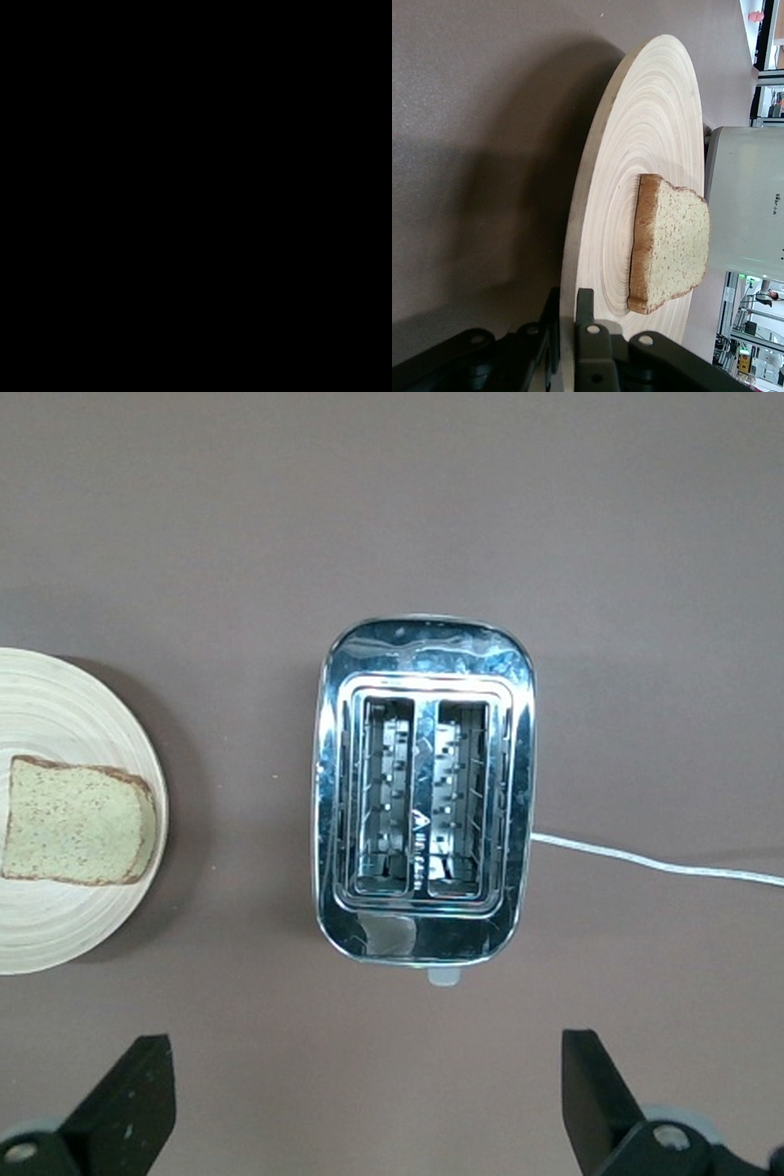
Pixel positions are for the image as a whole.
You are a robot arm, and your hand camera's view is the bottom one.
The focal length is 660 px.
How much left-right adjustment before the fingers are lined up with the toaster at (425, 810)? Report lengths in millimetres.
23 right
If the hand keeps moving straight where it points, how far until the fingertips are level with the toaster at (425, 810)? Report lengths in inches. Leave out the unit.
12.0
